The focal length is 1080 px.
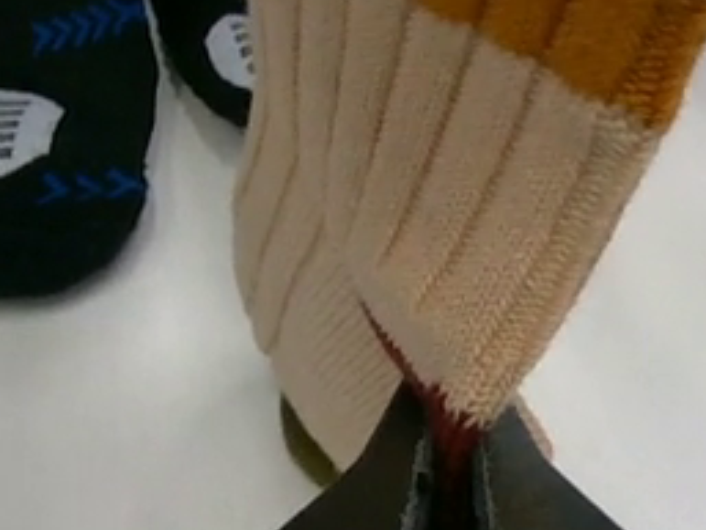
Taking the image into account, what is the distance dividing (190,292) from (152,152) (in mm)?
66

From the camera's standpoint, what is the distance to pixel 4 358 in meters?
0.312

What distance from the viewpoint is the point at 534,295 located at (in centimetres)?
10.8

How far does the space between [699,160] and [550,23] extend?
0.270m

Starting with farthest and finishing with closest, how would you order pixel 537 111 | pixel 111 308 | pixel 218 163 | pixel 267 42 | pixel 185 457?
pixel 218 163 > pixel 111 308 > pixel 185 457 > pixel 267 42 > pixel 537 111

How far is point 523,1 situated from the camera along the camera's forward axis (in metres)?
0.096

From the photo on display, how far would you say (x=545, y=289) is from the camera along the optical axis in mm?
107

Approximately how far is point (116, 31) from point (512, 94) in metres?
0.299

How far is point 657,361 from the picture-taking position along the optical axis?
0.954 feet

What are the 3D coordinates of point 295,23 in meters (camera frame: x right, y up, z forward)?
(-0.007, 0.030, 0.136)

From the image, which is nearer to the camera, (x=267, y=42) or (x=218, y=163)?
(x=267, y=42)

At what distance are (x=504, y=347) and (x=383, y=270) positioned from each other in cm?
2.3

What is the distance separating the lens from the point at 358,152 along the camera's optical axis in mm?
132

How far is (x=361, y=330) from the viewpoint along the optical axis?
0.489 feet

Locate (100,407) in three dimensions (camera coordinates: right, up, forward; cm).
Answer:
(-6.7, -3.8, 29.7)

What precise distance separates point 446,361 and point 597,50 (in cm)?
4.6

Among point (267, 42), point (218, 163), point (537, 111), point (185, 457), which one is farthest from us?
point (218, 163)

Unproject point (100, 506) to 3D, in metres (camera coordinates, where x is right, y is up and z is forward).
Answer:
(-0.062, -0.060, 0.276)

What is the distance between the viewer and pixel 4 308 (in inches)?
12.79

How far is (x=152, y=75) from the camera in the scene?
37.5cm

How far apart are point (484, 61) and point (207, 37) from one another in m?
0.299

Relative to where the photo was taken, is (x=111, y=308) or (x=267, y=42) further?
(x=111, y=308)
